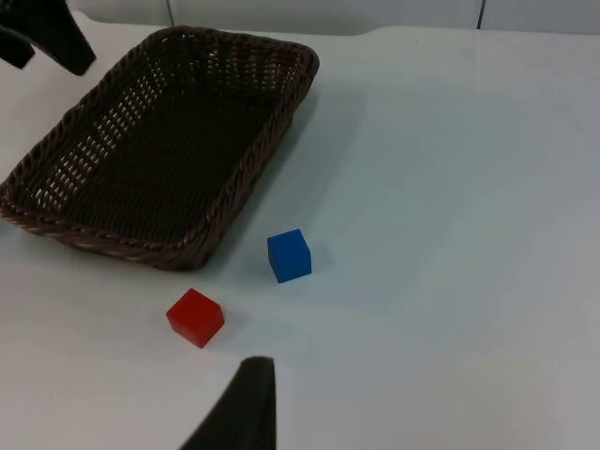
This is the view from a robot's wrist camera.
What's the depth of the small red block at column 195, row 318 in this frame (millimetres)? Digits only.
430
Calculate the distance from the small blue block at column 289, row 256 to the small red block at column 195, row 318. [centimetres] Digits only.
8.9
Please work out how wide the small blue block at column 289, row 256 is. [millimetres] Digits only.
37
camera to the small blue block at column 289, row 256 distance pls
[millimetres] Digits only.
462
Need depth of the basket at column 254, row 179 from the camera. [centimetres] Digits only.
51.5
